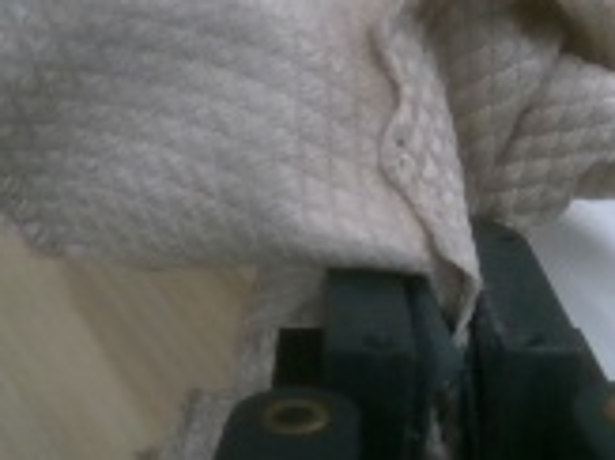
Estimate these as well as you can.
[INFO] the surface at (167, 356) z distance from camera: 137 millimeters
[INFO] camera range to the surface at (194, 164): 86 millimeters
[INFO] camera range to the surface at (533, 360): 73 millimeters
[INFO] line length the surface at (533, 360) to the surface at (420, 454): 16 millimeters
